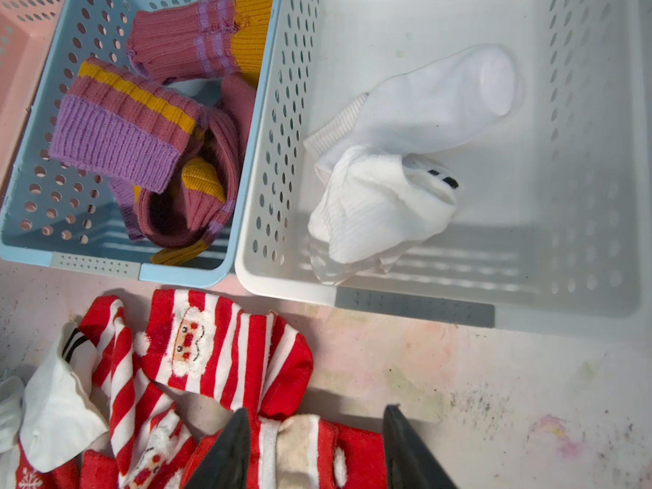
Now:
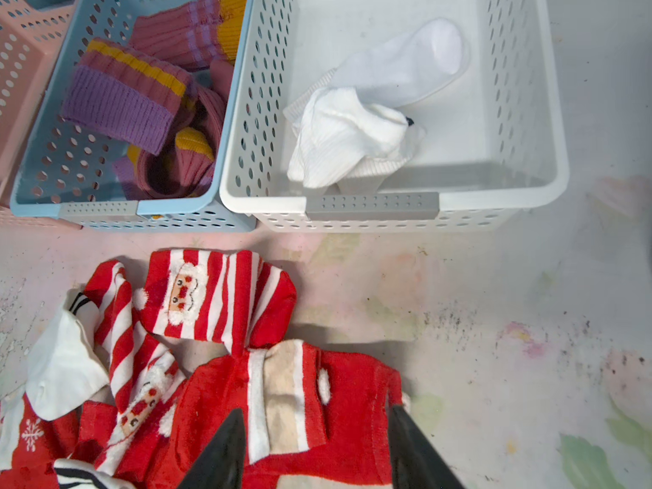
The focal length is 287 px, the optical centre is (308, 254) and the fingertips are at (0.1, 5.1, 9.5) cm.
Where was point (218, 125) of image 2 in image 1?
[232, 166]
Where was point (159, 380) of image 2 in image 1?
[163, 444]
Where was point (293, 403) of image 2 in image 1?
[307, 485]
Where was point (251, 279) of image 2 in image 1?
[264, 346]
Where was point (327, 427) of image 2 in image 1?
out of view
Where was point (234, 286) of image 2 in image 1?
[246, 353]
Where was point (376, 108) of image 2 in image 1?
[419, 176]
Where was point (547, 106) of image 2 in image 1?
[634, 218]
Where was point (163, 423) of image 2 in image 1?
out of view
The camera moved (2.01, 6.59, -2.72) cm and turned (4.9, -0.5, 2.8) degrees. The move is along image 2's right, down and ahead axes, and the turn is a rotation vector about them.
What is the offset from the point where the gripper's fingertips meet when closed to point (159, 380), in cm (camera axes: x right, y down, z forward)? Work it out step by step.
Same point in image 1: (163, 444)
Lens distortion: small
With the camera's turn undone = (163, 444) rotated by (-4.9, 0.5, -2.8) degrees = (167, 488)
Parallax in y = 488 - 380 = 108 px
Pixels from centre = 488 - 254 = 234 px
Depth = (focal length · move down - pixels from centre · move ahead) / parallax = (287 · 6.59 - 234 · (-2.72)) / 108 = (1891.33 - (-636.48)) / 108 = 2527.81 / 108 = 23.4 cm
Right of the camera ≈ -12.2 cm
Down from the camera ≈ 9.5 cm
Offset = (right, down, depth) - fingertips = (-12.2, 9.5, 23.4) - (0.1, 5.1, 9.5) = (-12.3, 4.4, 13.9) cm
If I closed now, would that point be between the fingertips? no
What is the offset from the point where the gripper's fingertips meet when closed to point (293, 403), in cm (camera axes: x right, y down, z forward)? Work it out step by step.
Same point in image 1: (307, 485)
Lens distortion: small
With the camera's turn undone = (307, 485) rotated by (-4.9, 0.5, -2.8) degrees = (322, 528)
Parallax in y = 528 - 403 = 125 px
Pixels from centre = 528 - 254 = 274 px
Depth = (focal length · move down - pixels from centre · move ahead) / parallax = (287 · 6.59 - 274 · (-2.72)) / 125 = (1891.33 - (-745.28)) / 125 = 2636.61 / 125 = 21.1 cm
Right of the camera ≈ -1.1 cm
Down from the camera ≈ 10.2 cm
Offset = (right, down, depth) - fingertips = (-1.1, 10.2, 21.1) - (0.1, 5.1, 9.5) = (-1.2, 5.1, 11.6) cm
If I closed now, would that point be between the fingertips? no
